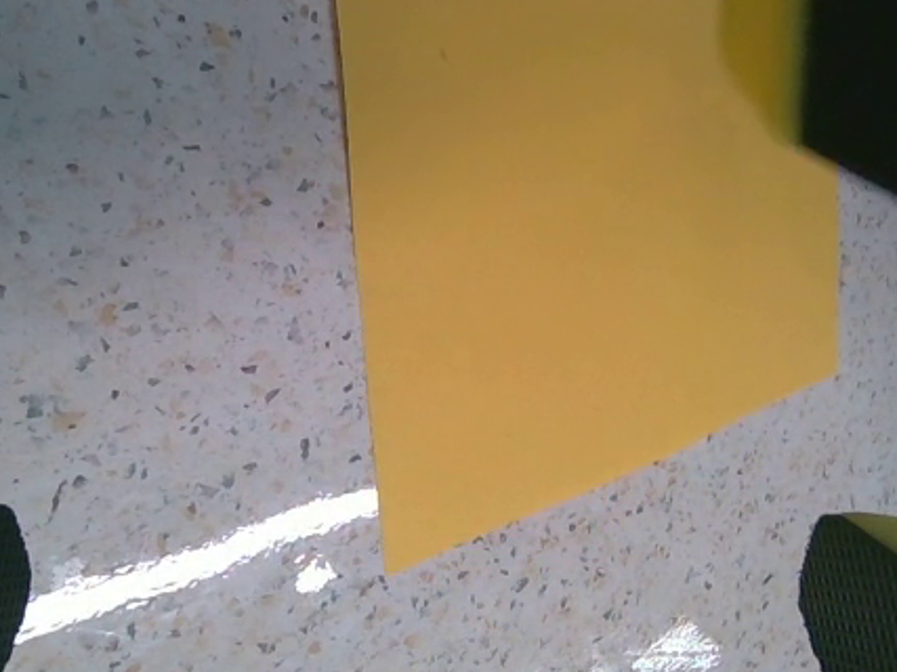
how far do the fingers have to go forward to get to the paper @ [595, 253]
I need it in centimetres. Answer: ~12.2 centimetres
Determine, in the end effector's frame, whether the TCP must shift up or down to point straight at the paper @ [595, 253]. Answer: down
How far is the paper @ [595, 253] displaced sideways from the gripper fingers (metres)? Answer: right by 0.047 metres
